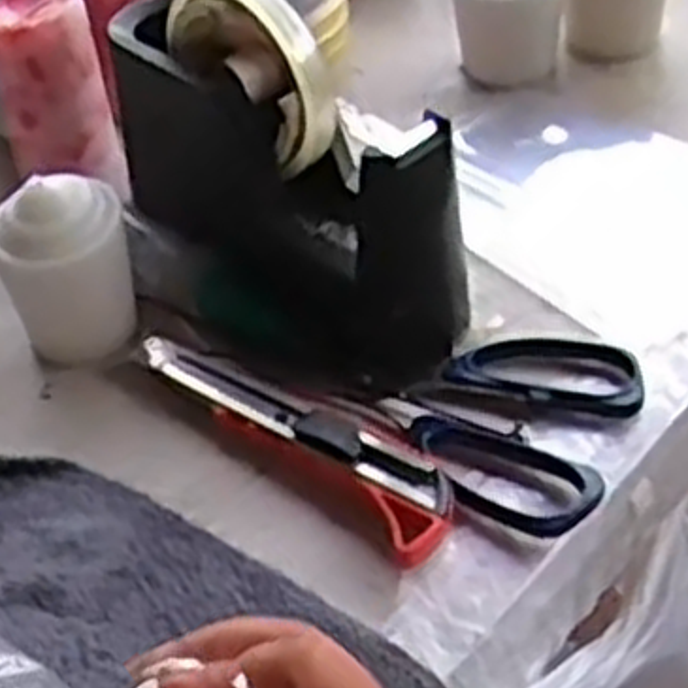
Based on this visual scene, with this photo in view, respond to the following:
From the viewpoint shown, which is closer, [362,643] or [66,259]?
[362,643]

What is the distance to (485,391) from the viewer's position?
545 millimetres

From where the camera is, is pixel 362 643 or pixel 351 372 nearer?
pixel 362 643

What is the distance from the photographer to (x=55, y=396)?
570 mm

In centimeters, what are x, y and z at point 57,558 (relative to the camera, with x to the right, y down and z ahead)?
(-10.5, 7.9, 49.7)

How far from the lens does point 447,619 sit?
47.5 centimetres

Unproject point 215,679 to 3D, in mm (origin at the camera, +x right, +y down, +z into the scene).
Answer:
(-33, 87, 357)

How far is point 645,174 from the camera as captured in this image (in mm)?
663

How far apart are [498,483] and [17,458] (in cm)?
18.6

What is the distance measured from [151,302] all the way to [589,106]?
25.3 centimetres

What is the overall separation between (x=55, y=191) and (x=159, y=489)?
0.130 m

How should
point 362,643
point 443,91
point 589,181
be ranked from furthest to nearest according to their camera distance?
point 443,91 > point 589,181 > point 362,643

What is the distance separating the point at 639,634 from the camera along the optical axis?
544mm

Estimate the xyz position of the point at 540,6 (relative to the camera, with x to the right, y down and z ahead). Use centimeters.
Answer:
(9.6, -16.6, 68.2)

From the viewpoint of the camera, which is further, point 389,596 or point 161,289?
point 161,289

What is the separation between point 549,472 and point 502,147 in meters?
0.219

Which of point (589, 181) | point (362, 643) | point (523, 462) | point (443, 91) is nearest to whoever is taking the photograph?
point (362, 643)

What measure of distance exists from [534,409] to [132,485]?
15.8cm

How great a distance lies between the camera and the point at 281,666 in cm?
35.1

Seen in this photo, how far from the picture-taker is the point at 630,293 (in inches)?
23.06

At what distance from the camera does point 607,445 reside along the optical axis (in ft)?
1.705

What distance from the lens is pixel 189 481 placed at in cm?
52.7

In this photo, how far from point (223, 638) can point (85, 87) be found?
34.6 centimetres
